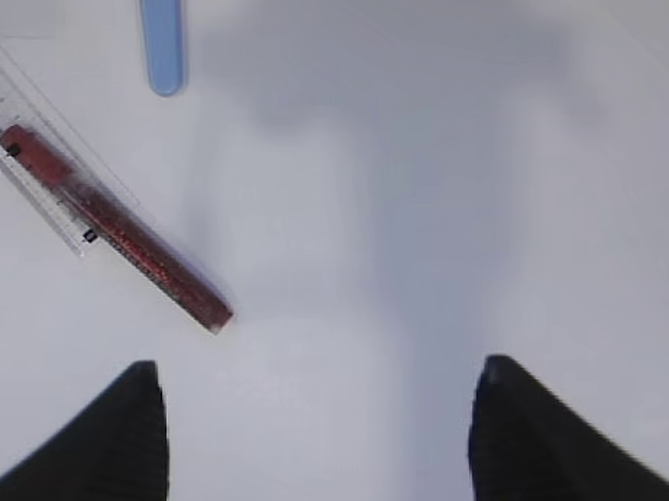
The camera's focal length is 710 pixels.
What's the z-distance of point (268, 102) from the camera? 32.5 centimeters
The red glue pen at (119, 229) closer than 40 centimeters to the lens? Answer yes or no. yes
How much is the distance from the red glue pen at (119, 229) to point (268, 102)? 8.9 centimeters
